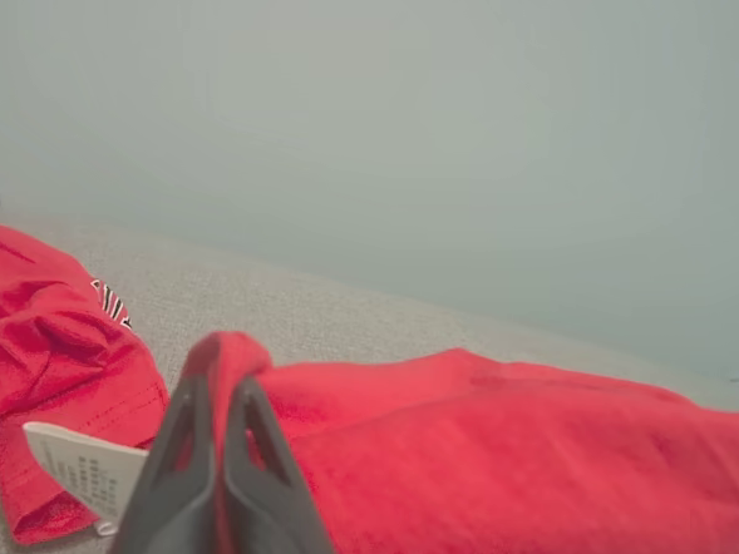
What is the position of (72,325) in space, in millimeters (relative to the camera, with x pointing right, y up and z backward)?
(-107, -18, -211)

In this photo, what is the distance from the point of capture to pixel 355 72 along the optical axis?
0.629 metres

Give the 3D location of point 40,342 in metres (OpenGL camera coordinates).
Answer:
(-0.114, -0.023, -0.202)

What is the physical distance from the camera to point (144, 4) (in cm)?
57.1

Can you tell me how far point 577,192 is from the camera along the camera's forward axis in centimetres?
72.1

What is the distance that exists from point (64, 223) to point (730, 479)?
0.356m

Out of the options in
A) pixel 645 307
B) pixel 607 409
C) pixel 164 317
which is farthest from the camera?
pixel 645 307

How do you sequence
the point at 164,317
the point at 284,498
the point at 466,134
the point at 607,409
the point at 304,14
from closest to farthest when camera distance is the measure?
the point at 284,498 → the point at 607,409 → the point at 164,317 → the point at 304,14 → the point at 466,134

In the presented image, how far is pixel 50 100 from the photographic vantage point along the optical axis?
0.598 metres

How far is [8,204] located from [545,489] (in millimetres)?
692

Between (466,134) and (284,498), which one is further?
(466,134)

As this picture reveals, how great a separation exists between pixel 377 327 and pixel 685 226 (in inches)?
20.13

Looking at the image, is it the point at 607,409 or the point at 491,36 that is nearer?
the point at 607,409

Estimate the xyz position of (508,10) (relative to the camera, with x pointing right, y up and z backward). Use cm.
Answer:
(12.3, 24.3, -62.3)

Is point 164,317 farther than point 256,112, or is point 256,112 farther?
point 256,112

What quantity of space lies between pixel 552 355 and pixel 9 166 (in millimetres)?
566

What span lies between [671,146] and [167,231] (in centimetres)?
52.7

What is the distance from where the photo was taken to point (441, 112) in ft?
2.163

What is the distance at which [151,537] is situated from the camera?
0.064m

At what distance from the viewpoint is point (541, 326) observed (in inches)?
31.42

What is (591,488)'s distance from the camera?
0.397 ft

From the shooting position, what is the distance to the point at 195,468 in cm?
7.6

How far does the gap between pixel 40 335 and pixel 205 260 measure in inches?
7.24
